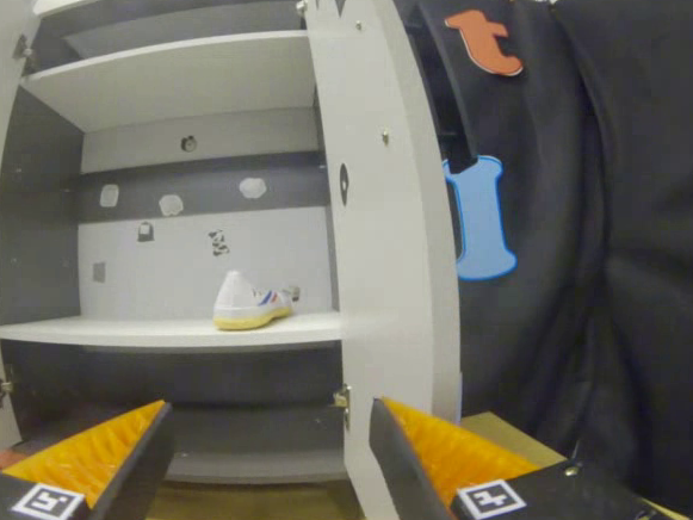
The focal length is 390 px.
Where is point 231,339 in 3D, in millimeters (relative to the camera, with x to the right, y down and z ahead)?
(-135, 110, 438)

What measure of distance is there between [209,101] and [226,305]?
0.480 meters

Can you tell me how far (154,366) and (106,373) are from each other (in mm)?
115

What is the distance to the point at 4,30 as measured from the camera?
0.301m

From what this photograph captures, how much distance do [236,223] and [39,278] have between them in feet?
1.304

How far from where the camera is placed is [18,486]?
2.02 inches

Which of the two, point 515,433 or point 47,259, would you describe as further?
point 515,433

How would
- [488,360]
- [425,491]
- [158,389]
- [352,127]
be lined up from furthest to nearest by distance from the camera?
1. [488,360]
2. [158,389]
3. [352,127]
4. [425,491]

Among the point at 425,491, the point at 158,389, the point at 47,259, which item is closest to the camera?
the point at 425,491

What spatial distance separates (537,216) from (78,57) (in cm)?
113.7

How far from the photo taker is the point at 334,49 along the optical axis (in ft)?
1.027

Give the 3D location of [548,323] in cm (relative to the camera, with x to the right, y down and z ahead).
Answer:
(53.0, 18.5, 88.8)

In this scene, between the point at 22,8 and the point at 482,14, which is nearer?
the point at 22,8

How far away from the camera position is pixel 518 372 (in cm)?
88.5

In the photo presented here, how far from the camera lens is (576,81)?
888 millimetres

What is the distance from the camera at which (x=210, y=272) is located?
707 millimetres

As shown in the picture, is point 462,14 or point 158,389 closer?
point 158,389

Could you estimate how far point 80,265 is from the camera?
0.652m

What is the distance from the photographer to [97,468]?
80 mm

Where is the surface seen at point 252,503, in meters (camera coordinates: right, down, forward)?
(-0.131, 0.463, 0.504)

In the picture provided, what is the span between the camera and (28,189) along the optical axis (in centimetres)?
46.9

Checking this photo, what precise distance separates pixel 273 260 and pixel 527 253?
0.605 metres

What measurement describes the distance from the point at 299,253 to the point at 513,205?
1.754ft
